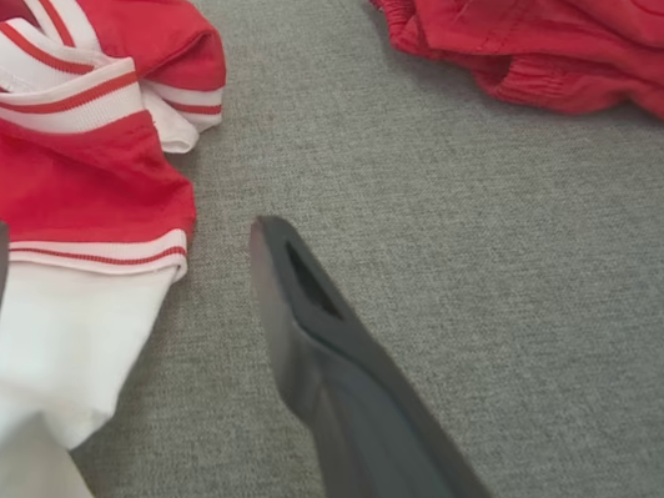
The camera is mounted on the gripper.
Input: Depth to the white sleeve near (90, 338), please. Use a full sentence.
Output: In camera coordinates, the white sleeve near (90, 338) has a depth of 15.0cm.
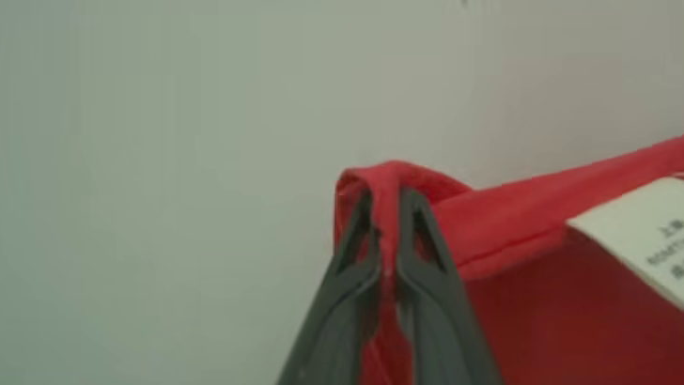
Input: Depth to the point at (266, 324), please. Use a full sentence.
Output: In camera coordinates, the point at (266, 324) has a depth of 33.8cm.
